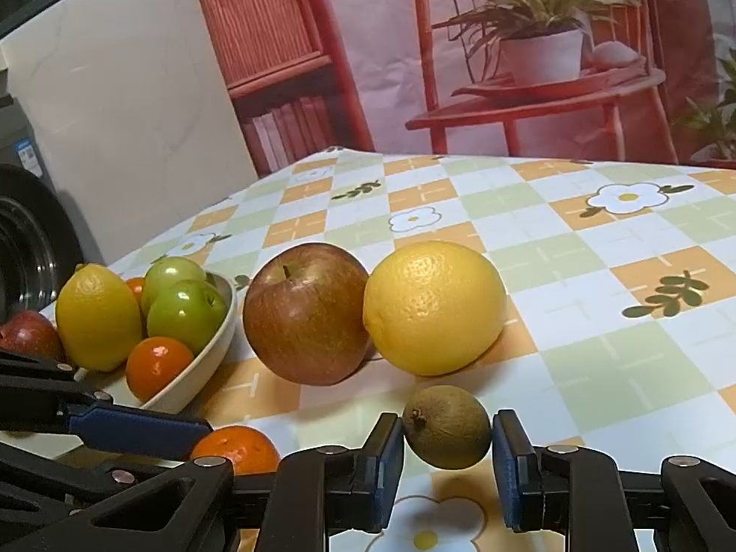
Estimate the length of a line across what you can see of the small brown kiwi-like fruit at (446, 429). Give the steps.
True size ≈ 2.3 cm
Edges: (446, 386), (446, 468)
Size in pixels = 468 - 386 = 82 px
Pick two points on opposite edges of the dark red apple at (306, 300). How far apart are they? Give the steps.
True size ≈ 6.3 cm
Edges: (306, 243), (306, 384)
Size in pixels = 384 - 243 = 141 px
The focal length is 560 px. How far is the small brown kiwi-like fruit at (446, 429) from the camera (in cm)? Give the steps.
Depth = focal length * true size / size in pixels = 560 * 2.3 / 82 = 15.7 cm
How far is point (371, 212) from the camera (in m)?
0.446
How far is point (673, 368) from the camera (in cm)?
20.7
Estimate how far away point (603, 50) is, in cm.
85.3
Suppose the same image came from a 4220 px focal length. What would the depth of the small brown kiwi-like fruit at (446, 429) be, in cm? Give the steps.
Depth = focal length * true size / size in pixels = 4220 * 2.3 / 82 = 118.4 cm
